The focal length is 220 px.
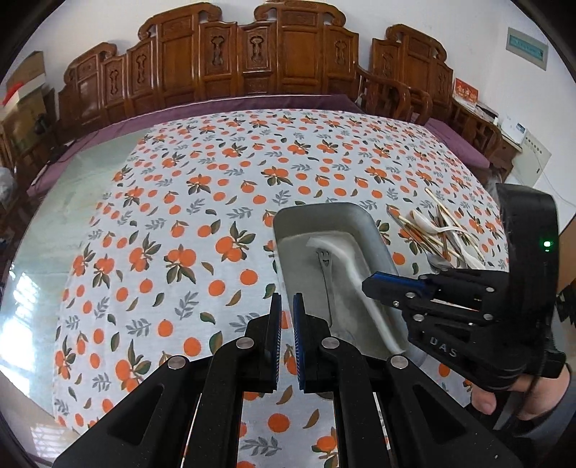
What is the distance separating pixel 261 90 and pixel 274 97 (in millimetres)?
131

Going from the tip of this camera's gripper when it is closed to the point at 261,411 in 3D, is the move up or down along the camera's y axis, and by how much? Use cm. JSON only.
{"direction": "down", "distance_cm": 12.9}

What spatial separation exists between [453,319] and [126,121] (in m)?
1.540

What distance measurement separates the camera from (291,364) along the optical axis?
0.203 m

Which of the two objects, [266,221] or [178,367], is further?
[266,221]

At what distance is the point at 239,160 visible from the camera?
409mm

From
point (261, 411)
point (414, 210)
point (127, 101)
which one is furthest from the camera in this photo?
point (127, 101)

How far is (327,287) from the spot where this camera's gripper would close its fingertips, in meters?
0.134

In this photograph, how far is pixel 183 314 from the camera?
227 millimetres

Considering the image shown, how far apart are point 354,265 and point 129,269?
30.9 cm

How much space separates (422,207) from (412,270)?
6.09 inches

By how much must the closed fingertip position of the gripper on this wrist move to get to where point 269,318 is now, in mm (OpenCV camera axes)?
(-8, -1, -34)

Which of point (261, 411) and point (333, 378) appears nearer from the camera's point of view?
point (333, 378)

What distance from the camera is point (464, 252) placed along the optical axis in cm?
29.2

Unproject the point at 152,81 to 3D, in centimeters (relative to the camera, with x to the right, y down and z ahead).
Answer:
(-80.2, -96.4, 85.2)

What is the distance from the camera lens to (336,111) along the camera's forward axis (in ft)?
2.033

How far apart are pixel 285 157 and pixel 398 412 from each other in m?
0.440

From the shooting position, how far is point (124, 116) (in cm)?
93.7

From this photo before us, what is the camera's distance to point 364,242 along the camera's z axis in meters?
0.281

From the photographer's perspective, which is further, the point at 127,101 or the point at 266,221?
the point at 127,101

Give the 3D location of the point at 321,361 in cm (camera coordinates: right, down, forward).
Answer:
(1.2, 4.3, 7.3)

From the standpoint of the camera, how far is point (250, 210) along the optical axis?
1.069ft

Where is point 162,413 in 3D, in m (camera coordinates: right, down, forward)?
(-0.035, 0.048, 0.041)

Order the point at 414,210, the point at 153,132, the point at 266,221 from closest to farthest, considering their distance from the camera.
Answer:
the point at 266,221, the point at 414,210, the point at 153,132

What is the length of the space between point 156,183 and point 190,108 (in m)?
0.853

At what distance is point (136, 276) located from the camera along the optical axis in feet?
0.816

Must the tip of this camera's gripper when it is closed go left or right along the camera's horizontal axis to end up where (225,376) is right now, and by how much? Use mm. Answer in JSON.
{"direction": "left", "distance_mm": 20}
